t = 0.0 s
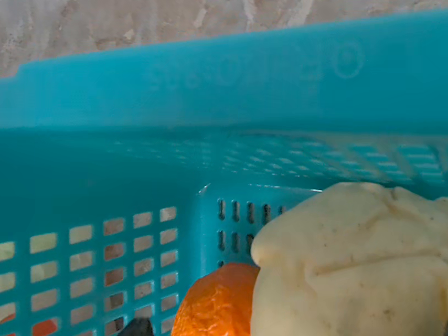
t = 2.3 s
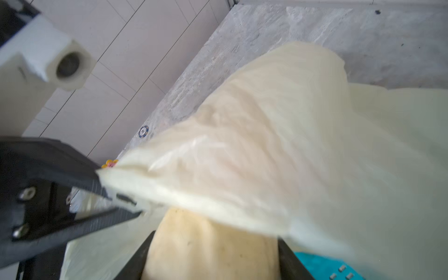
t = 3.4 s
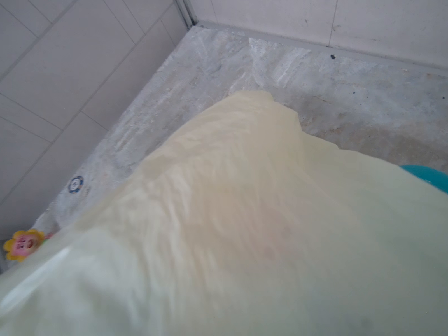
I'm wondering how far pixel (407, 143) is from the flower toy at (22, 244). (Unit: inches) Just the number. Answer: 26.4
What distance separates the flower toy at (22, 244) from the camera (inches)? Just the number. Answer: 14.5
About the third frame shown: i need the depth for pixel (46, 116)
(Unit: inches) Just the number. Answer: 18.0
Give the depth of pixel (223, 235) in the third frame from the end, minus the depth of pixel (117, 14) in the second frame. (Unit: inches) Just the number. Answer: -8.1
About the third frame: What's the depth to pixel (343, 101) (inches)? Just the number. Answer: 12.2
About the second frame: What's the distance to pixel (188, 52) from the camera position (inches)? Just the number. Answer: 22.3
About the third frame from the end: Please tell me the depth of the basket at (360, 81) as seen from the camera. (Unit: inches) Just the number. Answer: 2.1
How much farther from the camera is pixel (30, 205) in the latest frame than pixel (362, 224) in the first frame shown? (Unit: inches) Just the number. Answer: 14.9
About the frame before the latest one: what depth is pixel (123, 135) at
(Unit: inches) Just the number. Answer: 22.3
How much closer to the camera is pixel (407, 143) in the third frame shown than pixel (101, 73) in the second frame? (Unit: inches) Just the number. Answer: 7.9
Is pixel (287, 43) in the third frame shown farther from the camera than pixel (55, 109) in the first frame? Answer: yes
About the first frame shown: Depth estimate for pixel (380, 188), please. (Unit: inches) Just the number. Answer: 4.4
